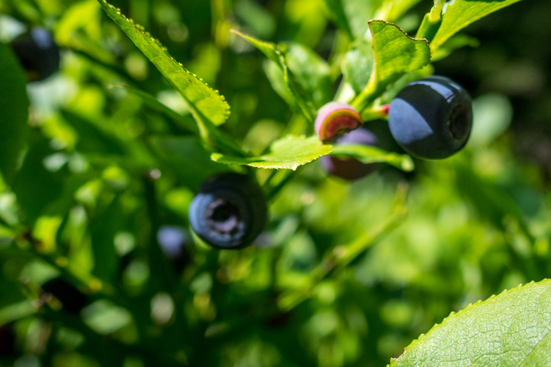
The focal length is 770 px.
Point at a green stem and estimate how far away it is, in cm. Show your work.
Location: (348, 252)
Edge pixels: (281, 309), (408, 188)
Span in pixels = √((408 - 281)² + (309 - 188)²) = 175 px
Physical span ≈ 2.3 cm
Distance = focal length × physical span / span in pixels = 770 × 2.3 / 175 = 10.1 cm
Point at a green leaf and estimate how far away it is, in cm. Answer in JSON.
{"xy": [172, 70], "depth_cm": 6.8}
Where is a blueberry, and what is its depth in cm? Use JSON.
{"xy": [431, 117], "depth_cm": 7.2}
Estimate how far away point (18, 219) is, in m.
0.09
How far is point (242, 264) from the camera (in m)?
0.12
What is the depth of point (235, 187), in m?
0.08
